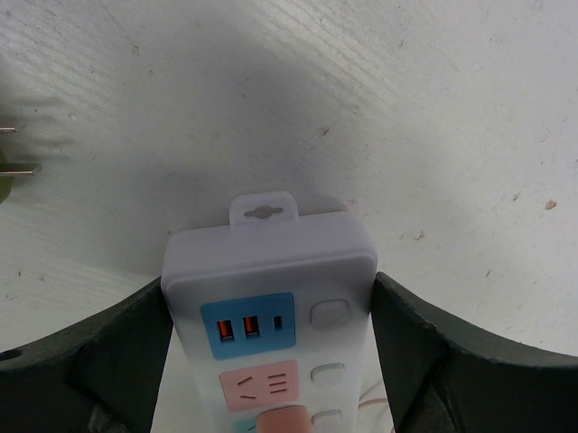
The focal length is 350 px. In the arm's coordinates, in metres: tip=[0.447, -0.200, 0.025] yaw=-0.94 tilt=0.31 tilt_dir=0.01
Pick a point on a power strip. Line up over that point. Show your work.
Power strip: at (267, 290)
Going straight down, the gripper lands at: (275, 277)
Error right in the picture: about -0.006 m
Error up in the picture: about 0.013 m (as if seen from straight overhead; perspective puts the point's pixel below the landing spot)
Picture right, in the arm's axes = (cos(yaw), sin(yaw)) = (cos(-0.94), sin(-0.94)) = (0.590, -0.808)
Picture up, in the arm's axes = (-sin(yaw), cos(yaw)) = (0.808, 0.590)
Move = error right * picture right + error up * picture up = -0.006 * (0.590, -0.808) + 0.013 * (0.808, 0.590) = (0.007, 0.013) m
Goal = tip + move = (0.447, -0.200) + (0.007, 0.013) = (0.454, -0.187) m
Distance to move = sqrt(0.007^2 + 0.013^2) = 0.015 m
Lined up before the move (within 0.02 m)? 0.015 < 0.02, so yes
